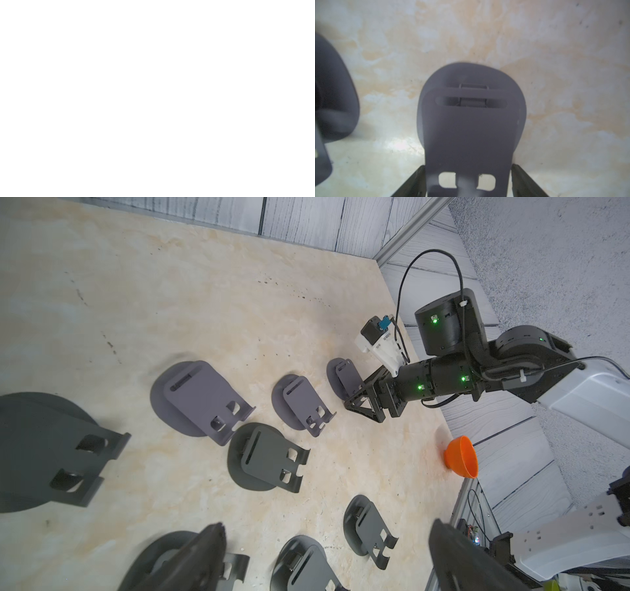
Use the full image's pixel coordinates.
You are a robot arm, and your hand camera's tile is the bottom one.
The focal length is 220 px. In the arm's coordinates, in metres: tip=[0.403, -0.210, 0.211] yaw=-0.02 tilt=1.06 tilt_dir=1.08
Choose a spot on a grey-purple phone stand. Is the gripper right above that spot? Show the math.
Grey-purple phone stand: pixel (342, 378)
Going straight down, the gripper lands at: (207, 519)
Offset right in the image ≈ 0.185 m
Offset up in the image ≈ 0.217 m
Image right, in the arm's axes = (cos(yaw), sin(yaw)) = (cos(-0.02), sin(-0.02)) = (1.000, -0.020)
Image up, in the arm's axes = (-sin(yaw), cos(yaw)) = (0.020, 1.000)
Move = offset right × image right + offset up × image up = 0.185 × (1.000, -0.020) + 0.217 × (0.020, 1.000) = (0.189, 0.213) m
Target = tip + move = (0.403, -0.210) + (0.189, 0.213) = (0.592, 0.003) m
Length of the move = √(0.189² + 0.213²) = 0.285 m
Lined up (within 0.02 m)? 0.285 ≥ 0.02, so no
